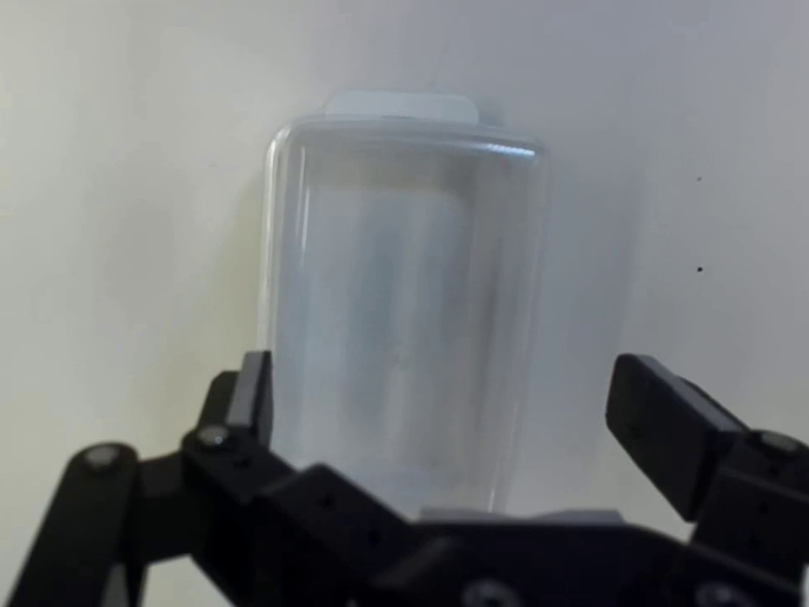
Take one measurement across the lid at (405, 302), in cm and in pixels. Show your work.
Actual span: about 11.7 cm
Endpoints: (259, 295), (533, 309)
Apparent span = sqrt((533 - 259)^2 + (309 - 295)^2) = 274 px
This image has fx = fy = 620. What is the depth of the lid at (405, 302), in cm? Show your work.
Distance from the camera = focal length * actual span / apparent span = 620 * 11.7 / 274 = 26.5 cm
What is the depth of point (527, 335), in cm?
26.5
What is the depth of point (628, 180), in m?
0.25
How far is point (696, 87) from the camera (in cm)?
24.4
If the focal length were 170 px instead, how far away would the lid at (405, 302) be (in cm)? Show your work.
Distance from the camera = focal length * actual span / apparent span = 170 * 11.7 / 274 = 7.3 cm
